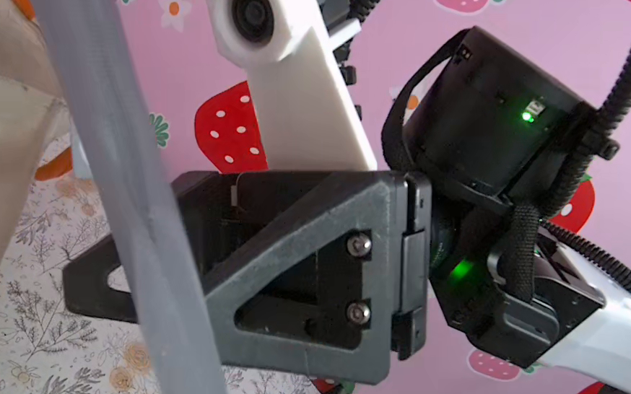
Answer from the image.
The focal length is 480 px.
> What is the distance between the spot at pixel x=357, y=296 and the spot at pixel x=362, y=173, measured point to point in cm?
Approx. 3.5 centimetres
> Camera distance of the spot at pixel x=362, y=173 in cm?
Approx. 14.9 centimetres
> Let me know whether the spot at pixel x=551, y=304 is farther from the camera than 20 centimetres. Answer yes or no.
Yes
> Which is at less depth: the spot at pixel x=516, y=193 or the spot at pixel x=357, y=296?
The spot at pixel x=357, y=296
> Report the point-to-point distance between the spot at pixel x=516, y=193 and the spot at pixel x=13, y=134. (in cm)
Approx. 27.8 centimetres
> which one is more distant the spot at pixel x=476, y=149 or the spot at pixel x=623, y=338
The spot at pixel x=623, y=338
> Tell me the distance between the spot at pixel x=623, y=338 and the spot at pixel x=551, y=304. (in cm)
Approx. 6.0 centimetres
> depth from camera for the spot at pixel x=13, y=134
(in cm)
Approx. 28.0 centimetres
